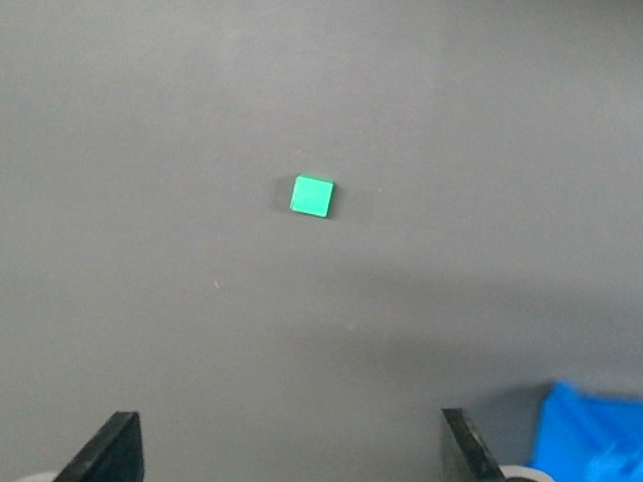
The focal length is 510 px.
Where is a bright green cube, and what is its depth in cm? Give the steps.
Location: (312, 192)
Opposite edges: (294, 192), (330, 199)
Size in pixels = √((330 - 294)² + (199 - 192)²) = 37 px
Real size ≈ 3.9 cm
Distance = focal length × real size / size in pixels = 510 × 3.9 / 37 = 53.8 cm
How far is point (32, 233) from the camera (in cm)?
57.6
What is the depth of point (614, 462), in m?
0.45
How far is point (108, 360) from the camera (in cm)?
60.8
